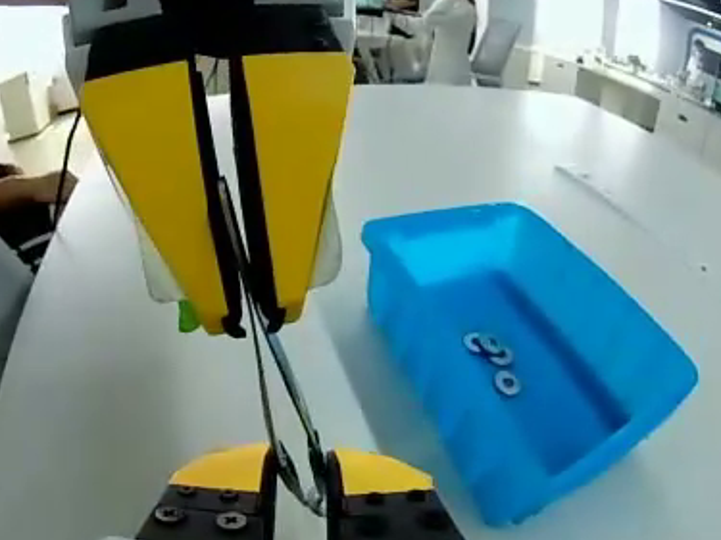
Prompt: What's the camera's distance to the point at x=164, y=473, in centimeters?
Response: I'd estimate 14.8 cm.

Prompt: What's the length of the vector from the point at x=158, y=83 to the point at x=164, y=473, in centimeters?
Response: That's roughly 15.8 cm.

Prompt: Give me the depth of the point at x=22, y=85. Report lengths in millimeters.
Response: Looks like 2389 mm.

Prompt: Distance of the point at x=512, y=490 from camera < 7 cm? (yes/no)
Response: No.

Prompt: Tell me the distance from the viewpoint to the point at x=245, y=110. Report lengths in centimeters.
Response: Roughly 7.0 cm.

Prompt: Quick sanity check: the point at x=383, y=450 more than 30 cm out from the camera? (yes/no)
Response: No.

